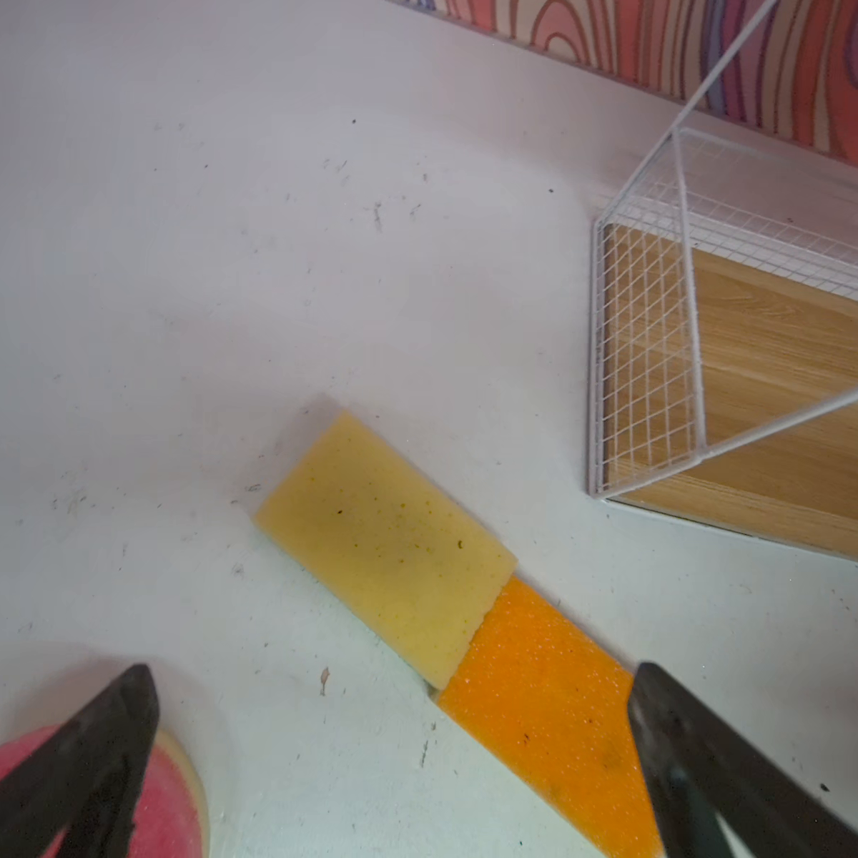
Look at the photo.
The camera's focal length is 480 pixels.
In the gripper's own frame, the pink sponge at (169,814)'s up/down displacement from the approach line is 10.4 cm down.
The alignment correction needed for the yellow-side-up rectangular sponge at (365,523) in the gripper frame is 1.2 cm left and 5.8 cm down.
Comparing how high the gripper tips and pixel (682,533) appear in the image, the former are lower.
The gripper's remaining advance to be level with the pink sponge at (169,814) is 3.0 cm.
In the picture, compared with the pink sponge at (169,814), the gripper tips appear higher.
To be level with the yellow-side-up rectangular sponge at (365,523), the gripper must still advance 12.4 cm.
